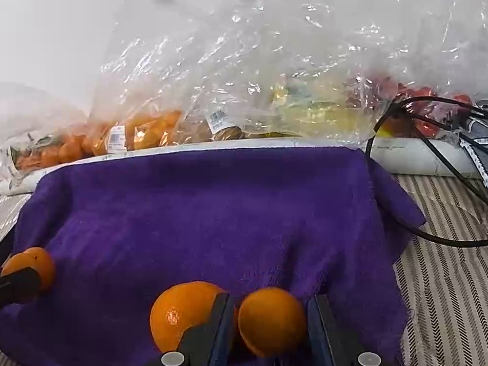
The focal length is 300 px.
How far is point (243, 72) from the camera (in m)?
0.297
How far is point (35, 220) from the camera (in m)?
0.244
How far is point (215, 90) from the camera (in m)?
0.302
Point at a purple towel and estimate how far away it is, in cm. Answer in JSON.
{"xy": [293, 219], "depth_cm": 21.3}
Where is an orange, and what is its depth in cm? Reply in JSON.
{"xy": [271, 317], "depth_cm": 12.6}
